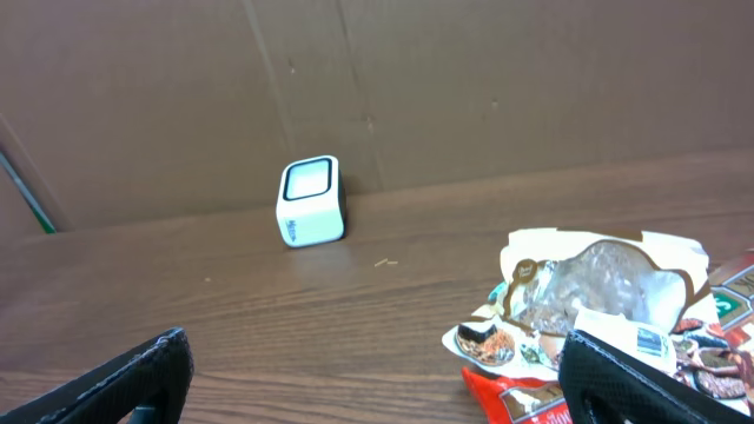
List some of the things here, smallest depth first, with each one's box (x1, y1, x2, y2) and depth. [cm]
red food package: [462, 367, 573, 424]; 21.8 cm
small white box: [276, 155, 346, 247]; 51.6 cm

